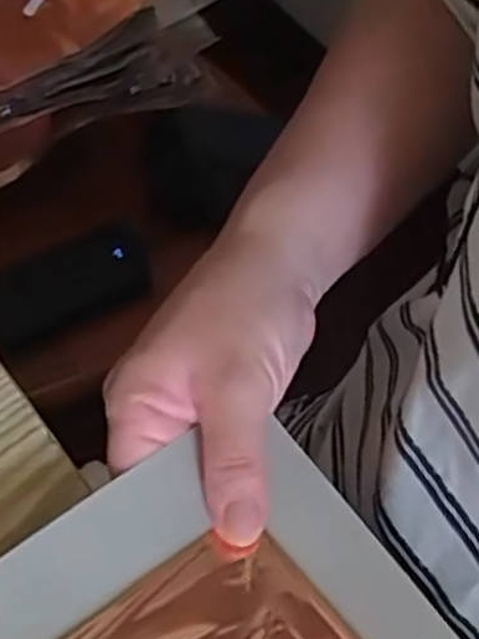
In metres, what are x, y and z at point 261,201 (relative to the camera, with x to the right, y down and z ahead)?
(0.009, -0.046, 0.335)

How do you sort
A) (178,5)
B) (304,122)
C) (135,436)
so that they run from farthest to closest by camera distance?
(178,5), (304,122), (135,436)

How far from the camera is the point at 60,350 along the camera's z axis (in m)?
0.713

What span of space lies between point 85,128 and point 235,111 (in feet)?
0.509

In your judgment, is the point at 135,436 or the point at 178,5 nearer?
the point at 135,436

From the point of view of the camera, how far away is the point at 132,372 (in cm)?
31.1

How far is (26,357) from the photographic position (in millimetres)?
707

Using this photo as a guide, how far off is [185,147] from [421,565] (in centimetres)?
57.3

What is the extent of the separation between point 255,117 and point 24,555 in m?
0.635

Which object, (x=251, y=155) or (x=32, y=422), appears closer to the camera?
(x=32, y=422)

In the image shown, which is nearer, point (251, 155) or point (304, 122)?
point (304, 122)

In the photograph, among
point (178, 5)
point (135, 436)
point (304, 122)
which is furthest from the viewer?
point (178, 5)

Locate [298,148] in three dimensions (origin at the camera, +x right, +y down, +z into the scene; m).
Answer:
(0.024, -0.070, 0.347)

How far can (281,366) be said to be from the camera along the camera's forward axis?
12.27 inches

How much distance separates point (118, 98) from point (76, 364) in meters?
0.246

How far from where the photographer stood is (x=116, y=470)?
30.8 cm

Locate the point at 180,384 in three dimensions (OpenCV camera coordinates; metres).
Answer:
(-0.021, 0.023, 0.307)

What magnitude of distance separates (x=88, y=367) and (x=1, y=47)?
1.005 ft

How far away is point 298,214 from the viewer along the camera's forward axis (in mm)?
338

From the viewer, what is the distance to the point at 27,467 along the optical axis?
1.065ft

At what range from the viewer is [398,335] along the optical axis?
1.286 feet

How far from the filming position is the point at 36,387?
0.697 m

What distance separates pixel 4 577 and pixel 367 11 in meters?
0.278
